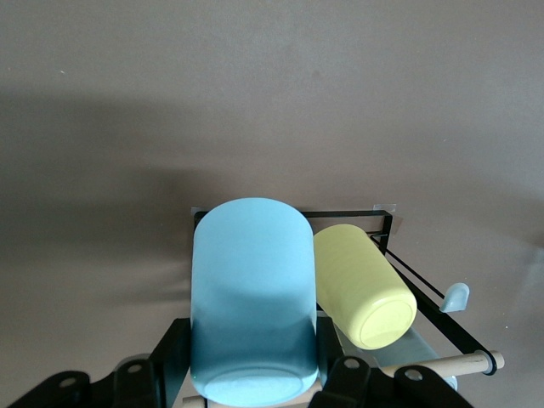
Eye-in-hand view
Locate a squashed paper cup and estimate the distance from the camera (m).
no squashed paper cup in this image
From this vantage point, how far off is the spot at (504, 193)? Use m. Roughly is fine.
0.45 metres
which is deeper the spot at (1, 297) or the spot at (433, 172)
the spot at (433, 172)
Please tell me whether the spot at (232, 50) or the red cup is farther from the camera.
not in this picture
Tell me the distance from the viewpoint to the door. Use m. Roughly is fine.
no door in this image
